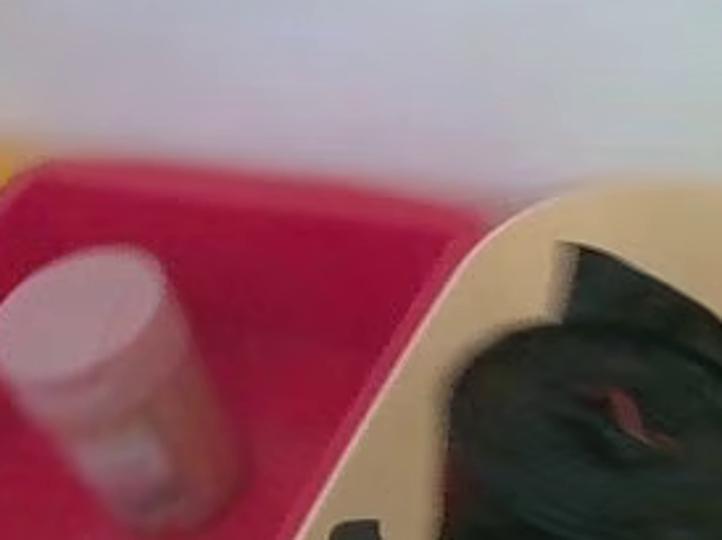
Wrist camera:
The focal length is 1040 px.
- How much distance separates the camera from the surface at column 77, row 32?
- roughly 0.380 metres
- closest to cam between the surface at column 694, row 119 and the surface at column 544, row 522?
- the surface at column 544, row 522
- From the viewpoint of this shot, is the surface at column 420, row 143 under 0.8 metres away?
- yes
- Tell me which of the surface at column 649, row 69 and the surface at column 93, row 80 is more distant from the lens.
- the surface at column 93, row 80
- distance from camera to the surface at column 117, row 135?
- roughly 0.403 metres
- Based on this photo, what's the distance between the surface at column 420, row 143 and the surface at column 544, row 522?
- roughly 0.219 metres
